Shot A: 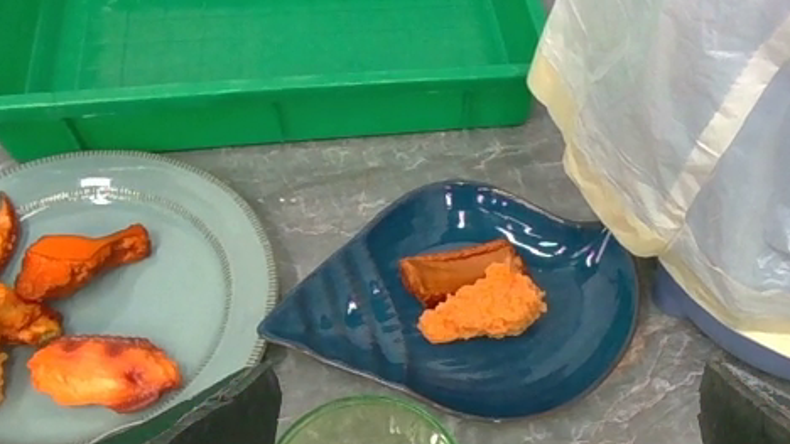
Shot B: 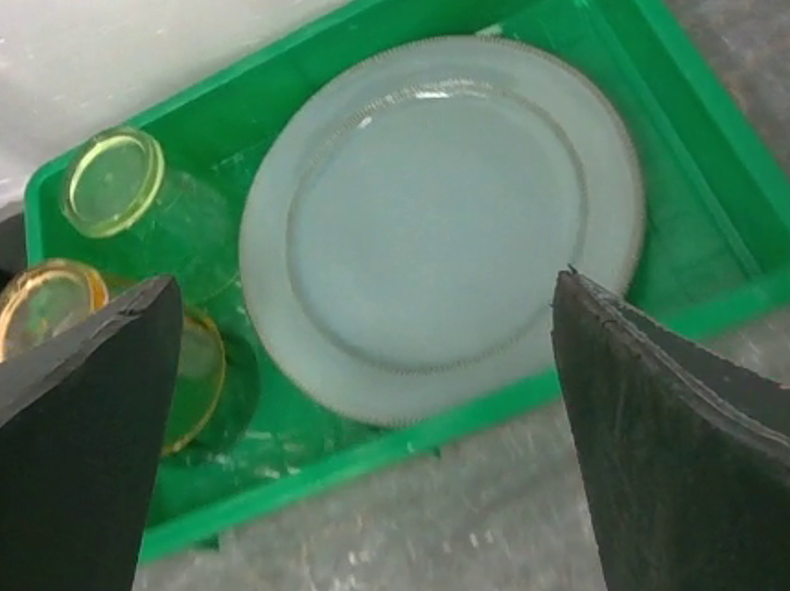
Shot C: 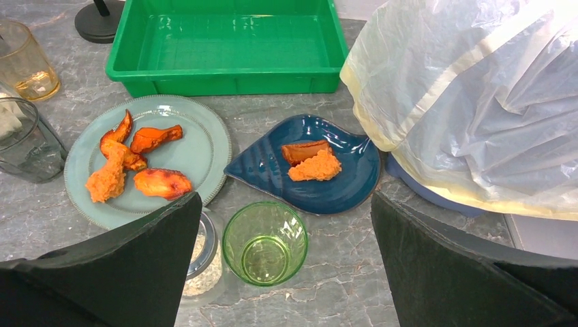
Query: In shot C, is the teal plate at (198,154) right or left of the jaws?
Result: Left.
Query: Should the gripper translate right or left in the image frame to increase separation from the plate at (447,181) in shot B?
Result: Left.
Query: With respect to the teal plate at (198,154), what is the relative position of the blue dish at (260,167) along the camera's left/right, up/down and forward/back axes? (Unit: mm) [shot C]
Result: Right 90mm, then down 17mm, then back 11mm.
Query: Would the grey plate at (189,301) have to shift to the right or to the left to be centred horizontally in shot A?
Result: Right.
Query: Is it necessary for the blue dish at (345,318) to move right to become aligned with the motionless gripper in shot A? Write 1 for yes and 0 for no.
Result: 1
